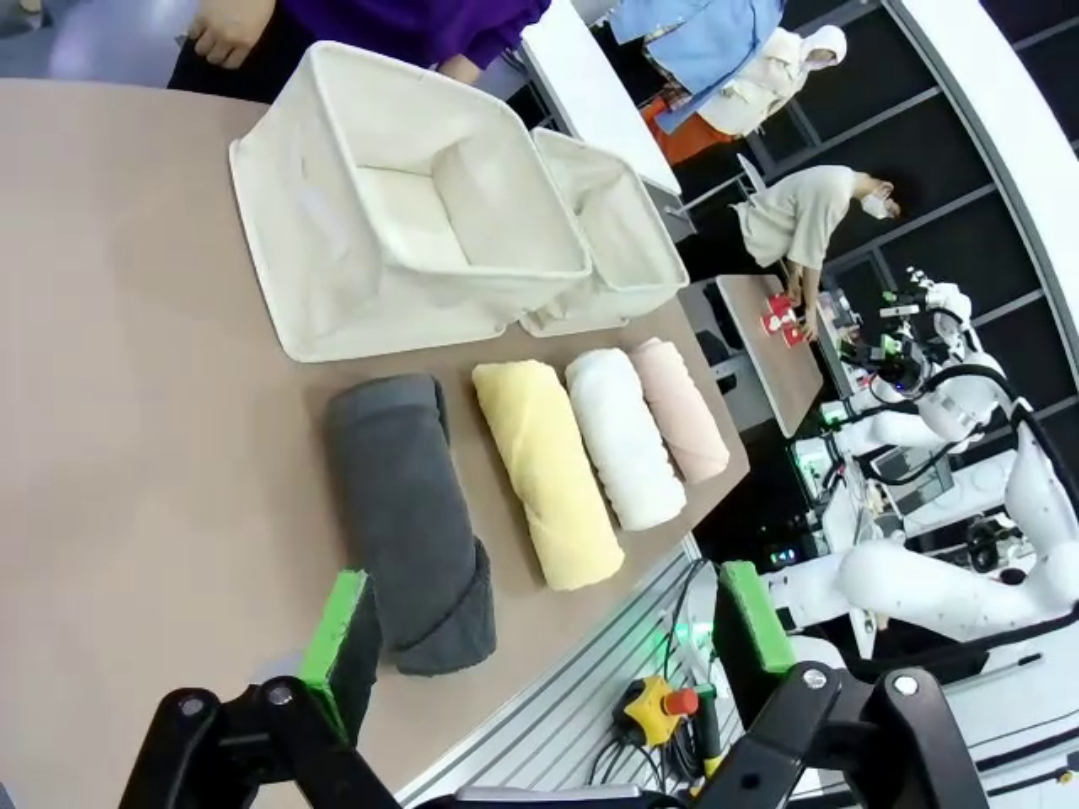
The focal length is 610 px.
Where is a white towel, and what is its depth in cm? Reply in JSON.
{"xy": [624, 439], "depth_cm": 66.4}
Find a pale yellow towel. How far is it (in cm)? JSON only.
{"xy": [523, 395], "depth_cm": 55.1}
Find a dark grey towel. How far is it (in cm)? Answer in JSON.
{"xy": [422, 555], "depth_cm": 38.6}
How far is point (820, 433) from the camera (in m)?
2.11
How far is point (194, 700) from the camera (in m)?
0.09
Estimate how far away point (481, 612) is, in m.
0.40
